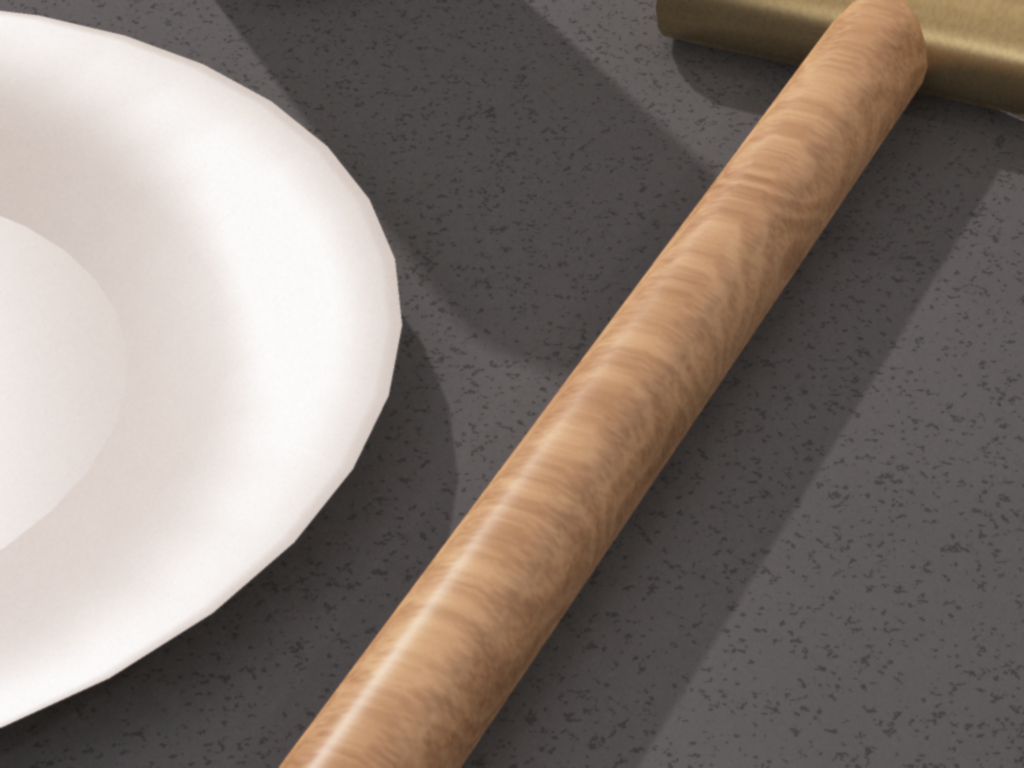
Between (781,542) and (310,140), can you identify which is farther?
(310,140)

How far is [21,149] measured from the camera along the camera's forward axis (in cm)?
65.9

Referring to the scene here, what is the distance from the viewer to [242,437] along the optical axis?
22.38 inches

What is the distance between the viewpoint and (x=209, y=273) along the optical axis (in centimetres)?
61.8

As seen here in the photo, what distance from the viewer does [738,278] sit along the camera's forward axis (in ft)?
1.942

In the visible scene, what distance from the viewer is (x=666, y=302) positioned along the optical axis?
580 millimetres

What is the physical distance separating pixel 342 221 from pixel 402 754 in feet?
0.546

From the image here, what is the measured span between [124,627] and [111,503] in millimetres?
48

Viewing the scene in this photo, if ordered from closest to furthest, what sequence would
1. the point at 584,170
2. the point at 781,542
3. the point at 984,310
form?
1. the point at 781,542
2. the point at 984,310
3. the point at 584,170

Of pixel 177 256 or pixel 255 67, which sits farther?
pixel 255 67

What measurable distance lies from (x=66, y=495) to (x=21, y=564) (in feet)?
0.080

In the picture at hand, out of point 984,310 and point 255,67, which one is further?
point 255,67

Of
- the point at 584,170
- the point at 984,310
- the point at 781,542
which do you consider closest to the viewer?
the point at 781,542

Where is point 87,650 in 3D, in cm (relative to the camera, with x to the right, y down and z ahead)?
(-7.4, 4.7, 51.4)

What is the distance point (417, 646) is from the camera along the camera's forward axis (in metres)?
0.500

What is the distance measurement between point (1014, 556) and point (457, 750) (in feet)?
0.409

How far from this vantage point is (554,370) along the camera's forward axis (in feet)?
1.988

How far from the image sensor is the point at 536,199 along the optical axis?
0.657 metres

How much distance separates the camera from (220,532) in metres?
0.541

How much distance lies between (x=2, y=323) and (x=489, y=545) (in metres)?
0.145

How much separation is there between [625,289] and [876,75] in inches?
3.08

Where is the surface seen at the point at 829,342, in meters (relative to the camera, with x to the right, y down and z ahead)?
(0.066, -0.009, 0.612)

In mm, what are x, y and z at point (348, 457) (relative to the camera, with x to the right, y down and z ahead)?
(-31, 14, 553)
